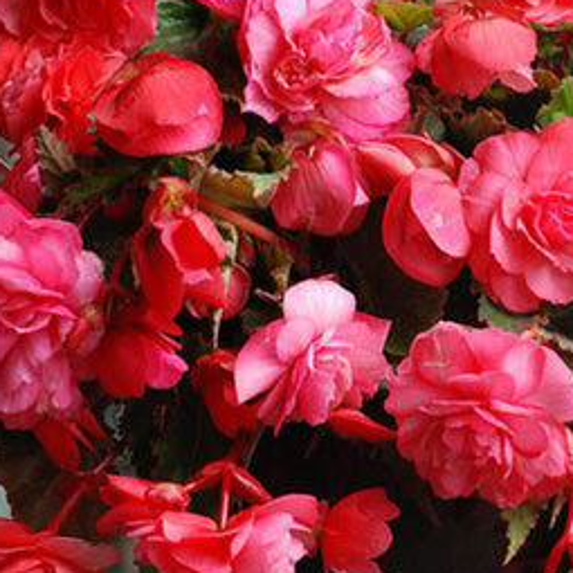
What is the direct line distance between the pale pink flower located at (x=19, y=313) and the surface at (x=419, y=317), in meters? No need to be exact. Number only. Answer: 0.2
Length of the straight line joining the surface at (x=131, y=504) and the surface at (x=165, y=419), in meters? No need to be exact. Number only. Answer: 0.1
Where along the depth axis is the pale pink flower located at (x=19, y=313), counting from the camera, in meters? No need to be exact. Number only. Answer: 1.1
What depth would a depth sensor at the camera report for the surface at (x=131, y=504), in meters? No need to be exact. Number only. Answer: 1.2
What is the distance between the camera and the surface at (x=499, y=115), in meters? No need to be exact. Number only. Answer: 1.2
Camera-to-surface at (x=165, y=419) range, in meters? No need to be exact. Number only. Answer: 1.2
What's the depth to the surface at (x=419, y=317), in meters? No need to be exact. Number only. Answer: 1.2
